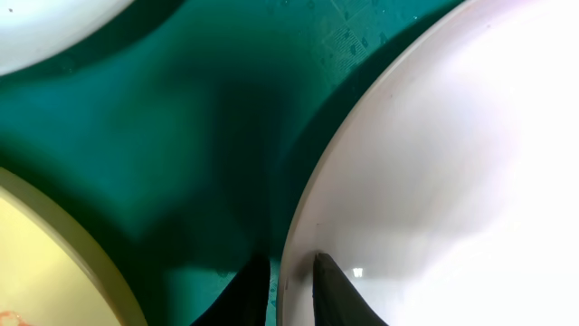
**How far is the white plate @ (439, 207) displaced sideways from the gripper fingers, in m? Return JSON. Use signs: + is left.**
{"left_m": -0.051}

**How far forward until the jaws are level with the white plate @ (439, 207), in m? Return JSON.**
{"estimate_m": 0.011}

